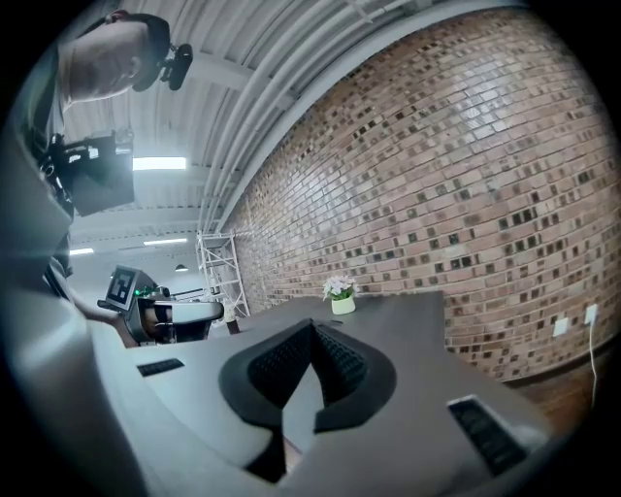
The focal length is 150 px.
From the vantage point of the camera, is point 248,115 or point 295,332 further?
point 248,115

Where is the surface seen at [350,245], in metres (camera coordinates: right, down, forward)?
(0.261, 0.002, 0.938)

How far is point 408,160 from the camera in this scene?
627 millimetres

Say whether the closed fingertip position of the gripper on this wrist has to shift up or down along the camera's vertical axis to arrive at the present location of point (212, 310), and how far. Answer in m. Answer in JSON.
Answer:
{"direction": "down", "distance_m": 0.048}

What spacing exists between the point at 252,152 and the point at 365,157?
1.870 meters

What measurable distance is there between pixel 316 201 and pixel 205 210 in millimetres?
2781

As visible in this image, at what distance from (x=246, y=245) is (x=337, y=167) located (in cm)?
178.0

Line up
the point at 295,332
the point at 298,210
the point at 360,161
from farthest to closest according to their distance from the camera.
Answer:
1. the point at 298,210
2. the point at 360,161
3. the point at 295,332

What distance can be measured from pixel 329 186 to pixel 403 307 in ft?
2.864

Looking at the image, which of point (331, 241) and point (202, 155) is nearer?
point (331, 241)

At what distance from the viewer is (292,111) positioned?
119.2 cm

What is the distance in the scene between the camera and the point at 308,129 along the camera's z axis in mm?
1086

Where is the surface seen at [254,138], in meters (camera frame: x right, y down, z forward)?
(-0.759, -1.441, 1.652)

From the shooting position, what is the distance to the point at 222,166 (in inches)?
76.63

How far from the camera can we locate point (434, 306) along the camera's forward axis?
47.2 centimetres

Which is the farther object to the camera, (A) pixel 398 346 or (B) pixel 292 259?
(B) pixel 292 259

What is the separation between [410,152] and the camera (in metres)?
0.608

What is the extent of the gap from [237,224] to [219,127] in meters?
1.546

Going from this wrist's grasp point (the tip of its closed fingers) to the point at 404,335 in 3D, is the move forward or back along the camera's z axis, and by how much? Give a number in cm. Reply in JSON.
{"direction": "forward", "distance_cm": 27.9}

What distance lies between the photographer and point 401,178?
669mm

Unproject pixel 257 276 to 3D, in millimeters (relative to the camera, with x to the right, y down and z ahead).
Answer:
(-764, 450, 2007)

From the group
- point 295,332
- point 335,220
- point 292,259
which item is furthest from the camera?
point 292,259

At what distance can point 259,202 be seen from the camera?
1756 millimetres

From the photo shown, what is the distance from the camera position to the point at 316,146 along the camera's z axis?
1043 mm

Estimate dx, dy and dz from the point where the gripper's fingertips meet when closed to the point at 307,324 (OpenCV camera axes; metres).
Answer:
(0.004, 0.004, -0.010)

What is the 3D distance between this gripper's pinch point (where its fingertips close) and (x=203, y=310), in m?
0.180

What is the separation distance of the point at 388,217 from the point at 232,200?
8.963 ft
